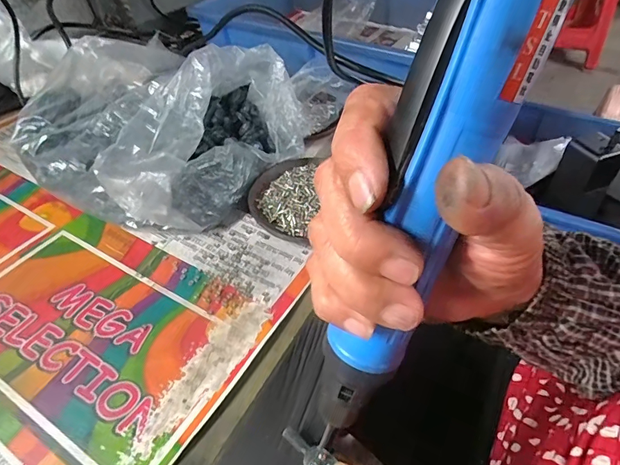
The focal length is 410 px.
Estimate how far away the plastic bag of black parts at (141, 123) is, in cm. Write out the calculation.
Edges: (13, 132), (303, 147)
Actual size ≈ 30.8 cm
Apparent size = √((303 - 13)² + (147 - 132)²) = 290 px
Distance from the camera = focal length · actual size / apparent size = 410 · 30.8 / 290 = 43.5 cm
